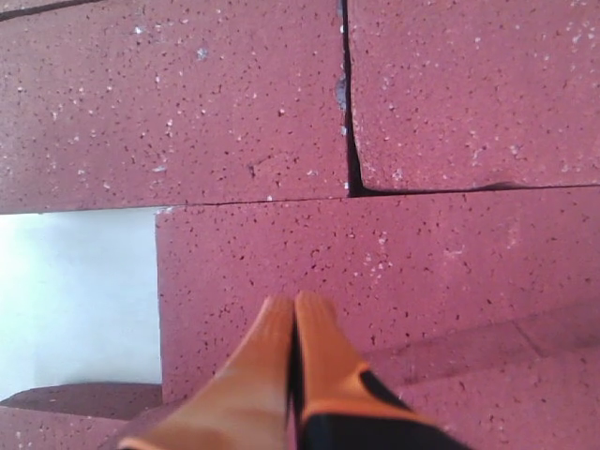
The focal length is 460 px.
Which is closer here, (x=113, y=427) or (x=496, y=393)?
(x=496, y=393)

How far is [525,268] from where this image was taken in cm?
21.0

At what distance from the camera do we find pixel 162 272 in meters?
0.260

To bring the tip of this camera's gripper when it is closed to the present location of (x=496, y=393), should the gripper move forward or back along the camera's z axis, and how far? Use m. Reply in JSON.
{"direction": "forward", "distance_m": 0.046}

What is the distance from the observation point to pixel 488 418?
0.548 feet

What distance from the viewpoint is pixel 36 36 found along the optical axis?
285mm

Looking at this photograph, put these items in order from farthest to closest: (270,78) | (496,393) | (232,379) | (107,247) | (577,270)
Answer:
(107,247) → (270,78) → (577,270) → (496,393) → (232,379)

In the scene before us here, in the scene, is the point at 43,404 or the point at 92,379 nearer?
the point at 43,404

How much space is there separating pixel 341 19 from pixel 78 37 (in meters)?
0.158

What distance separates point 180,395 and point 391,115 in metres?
0.189

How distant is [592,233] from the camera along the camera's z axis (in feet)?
0.666

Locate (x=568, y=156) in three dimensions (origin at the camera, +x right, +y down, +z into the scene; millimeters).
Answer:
(119, -21, 206)

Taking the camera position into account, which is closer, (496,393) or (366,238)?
(496,393)

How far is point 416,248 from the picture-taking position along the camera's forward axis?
223 mm

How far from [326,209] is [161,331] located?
11.7cm

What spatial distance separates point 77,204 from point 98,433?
135 mm

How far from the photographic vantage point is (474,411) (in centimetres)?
16.8

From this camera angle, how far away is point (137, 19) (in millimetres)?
265

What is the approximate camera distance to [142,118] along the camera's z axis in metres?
0.265

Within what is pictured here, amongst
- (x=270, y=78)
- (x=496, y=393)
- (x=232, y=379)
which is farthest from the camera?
(x=270, y=78)

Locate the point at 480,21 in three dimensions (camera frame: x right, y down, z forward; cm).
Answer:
(8.4, -8.5, 21.5)

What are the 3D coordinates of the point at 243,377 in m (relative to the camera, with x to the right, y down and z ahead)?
(-0.009, 0.029, 0.077)

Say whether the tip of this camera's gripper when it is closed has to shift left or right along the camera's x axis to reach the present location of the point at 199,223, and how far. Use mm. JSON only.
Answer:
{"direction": "left", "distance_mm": 54}

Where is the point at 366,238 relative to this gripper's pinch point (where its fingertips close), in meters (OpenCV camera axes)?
(0.034, -0.015, 0.110)

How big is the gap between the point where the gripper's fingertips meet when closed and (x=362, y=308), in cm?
11.7

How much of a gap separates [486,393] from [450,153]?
0.348 ft

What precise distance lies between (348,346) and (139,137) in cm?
21.3
